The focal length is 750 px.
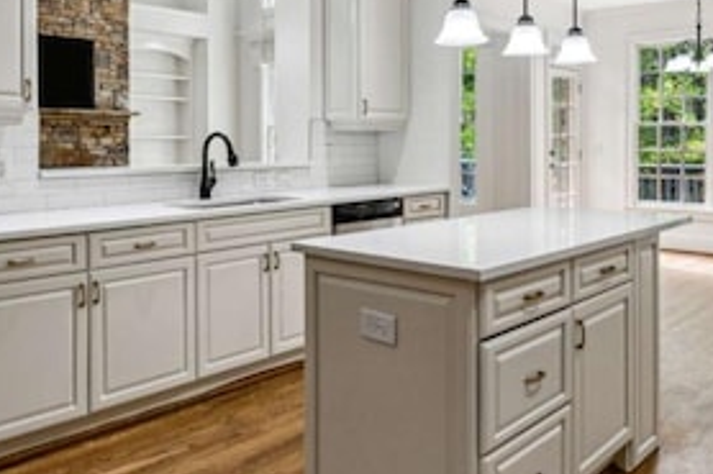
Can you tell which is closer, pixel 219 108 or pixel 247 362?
pixel 247 362

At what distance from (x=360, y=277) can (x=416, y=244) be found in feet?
0.76

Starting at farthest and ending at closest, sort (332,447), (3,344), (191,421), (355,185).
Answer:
(355,185) → (191,421) → (3,344) → (332,447)

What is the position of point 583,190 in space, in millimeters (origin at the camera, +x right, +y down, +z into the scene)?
(2553, -552, 8511)

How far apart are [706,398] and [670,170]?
16.1 ft

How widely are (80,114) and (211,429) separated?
3.71m

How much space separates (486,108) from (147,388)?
5.15 metres

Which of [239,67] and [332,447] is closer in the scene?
[332,447]

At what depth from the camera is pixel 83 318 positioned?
2938 millimetres

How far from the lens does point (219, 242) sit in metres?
3.40

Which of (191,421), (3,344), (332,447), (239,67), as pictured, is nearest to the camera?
(332,447)

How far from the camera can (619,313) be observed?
2.62 m

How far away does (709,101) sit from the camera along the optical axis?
766cm

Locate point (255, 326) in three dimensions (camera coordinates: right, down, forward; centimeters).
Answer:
(-49, 42, 365)

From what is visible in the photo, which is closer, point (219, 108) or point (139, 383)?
point (139, 383)

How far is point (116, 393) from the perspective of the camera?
310cm

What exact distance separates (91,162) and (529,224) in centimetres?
451

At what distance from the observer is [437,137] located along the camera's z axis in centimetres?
489

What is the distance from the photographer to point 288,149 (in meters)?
4.75

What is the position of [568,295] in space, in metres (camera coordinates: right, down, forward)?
(0.63, 0.17, 2.30)

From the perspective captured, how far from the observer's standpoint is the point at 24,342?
277 centimetres

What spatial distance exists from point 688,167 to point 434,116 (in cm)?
420

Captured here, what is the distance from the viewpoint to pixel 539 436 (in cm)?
221
